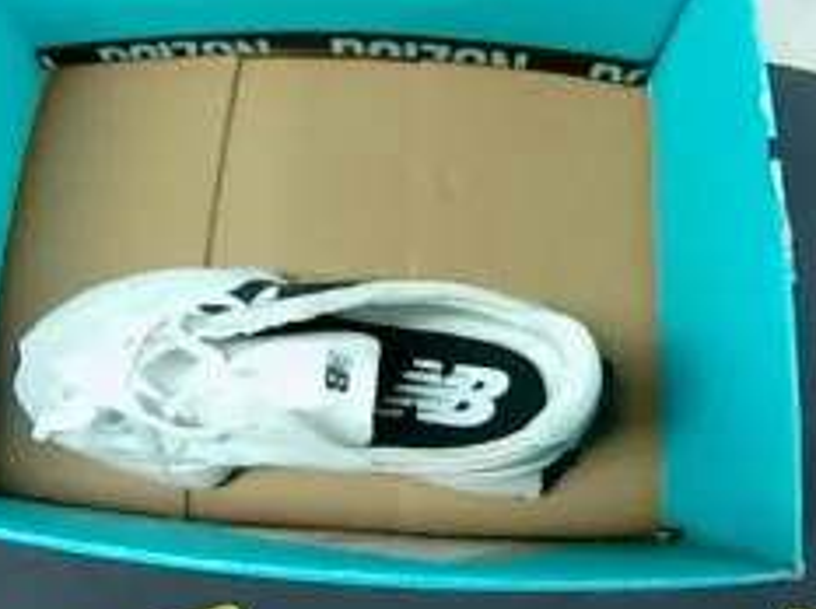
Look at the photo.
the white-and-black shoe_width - 8 cm.
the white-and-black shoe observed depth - 29 cm.
